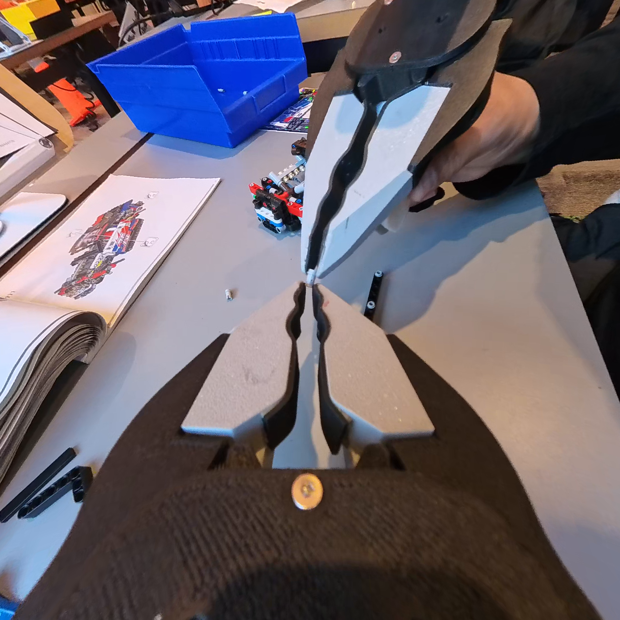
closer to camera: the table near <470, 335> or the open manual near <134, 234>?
the table

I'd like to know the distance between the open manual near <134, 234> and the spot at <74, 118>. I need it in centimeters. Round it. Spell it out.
three hundred sixty-two centimetres

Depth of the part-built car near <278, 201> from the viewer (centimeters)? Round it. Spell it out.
twenty-five centimetres

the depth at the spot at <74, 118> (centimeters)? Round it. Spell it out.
two hundred fifty-nine centimetres

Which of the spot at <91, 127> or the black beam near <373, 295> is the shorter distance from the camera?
the black beam near <373, 295>

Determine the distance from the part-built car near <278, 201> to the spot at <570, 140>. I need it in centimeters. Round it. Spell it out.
twenty-four centimetres

